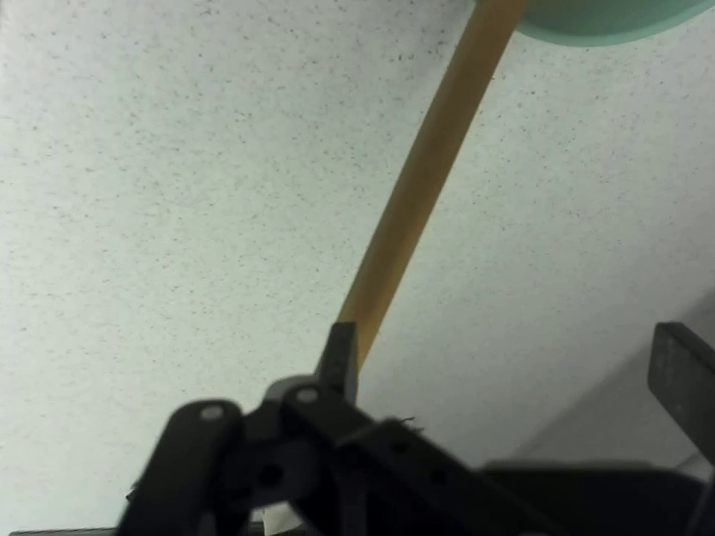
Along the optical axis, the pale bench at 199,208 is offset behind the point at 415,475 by 0.25 metres.
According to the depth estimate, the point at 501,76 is 0.31 metres from the camera.
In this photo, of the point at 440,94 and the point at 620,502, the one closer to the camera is the point at 620,502.
